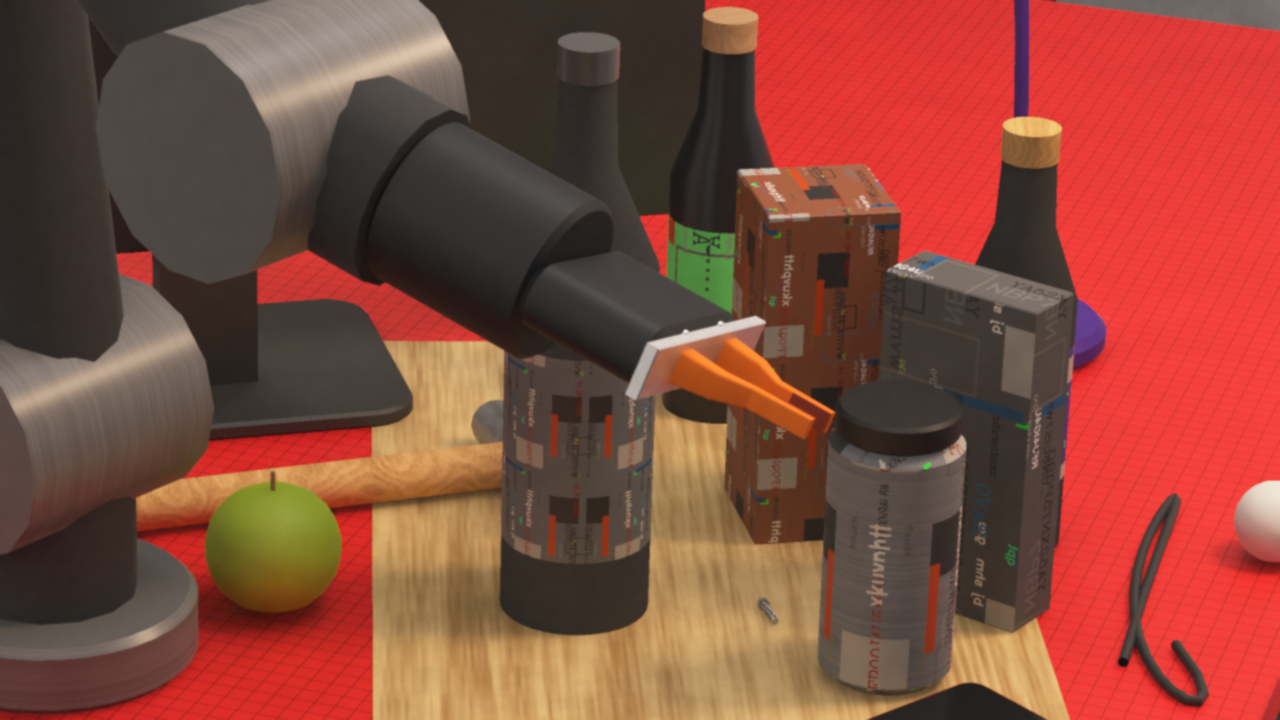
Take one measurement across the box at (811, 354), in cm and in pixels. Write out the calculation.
Actual span ≈ 19.8 cm
Edges: (804, 541), (820, 166)
Span in pixels = √((820 − 804)² + (541 − 166)²) = 375 px
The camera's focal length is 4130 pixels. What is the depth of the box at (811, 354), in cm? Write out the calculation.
Distance = focal length × actual span / span in pixels = 4130 × 19.8 / 375 = 218.1 cm
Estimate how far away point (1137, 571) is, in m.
2.153
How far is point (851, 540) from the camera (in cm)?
199.7
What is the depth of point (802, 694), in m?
2.026
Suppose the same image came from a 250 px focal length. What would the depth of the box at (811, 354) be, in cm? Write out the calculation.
Distance = focal length × actual span / span in pixels = 250 × 19.8 / 375 = 13.2 cm
